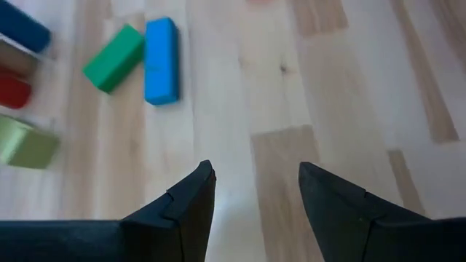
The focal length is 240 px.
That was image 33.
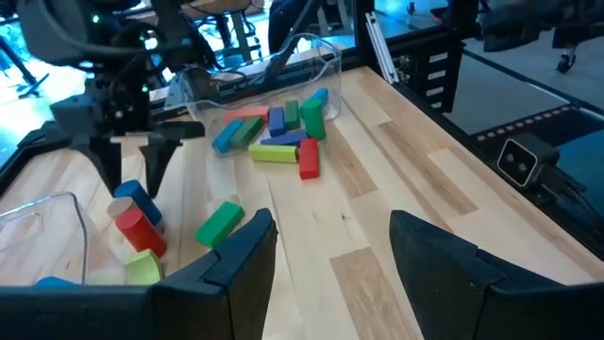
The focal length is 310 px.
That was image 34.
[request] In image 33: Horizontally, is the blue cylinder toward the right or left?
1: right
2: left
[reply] 2
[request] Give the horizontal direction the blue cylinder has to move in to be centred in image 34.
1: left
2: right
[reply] 2
